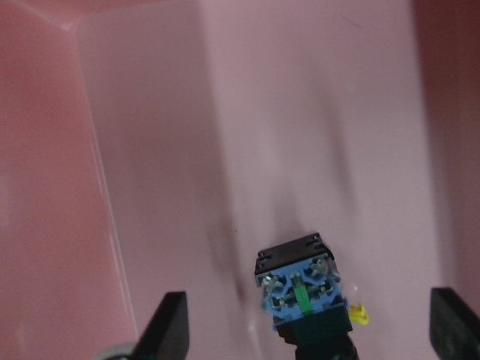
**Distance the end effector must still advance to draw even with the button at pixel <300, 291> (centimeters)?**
1.3 cm.

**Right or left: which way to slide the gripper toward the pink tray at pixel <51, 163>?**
Left.

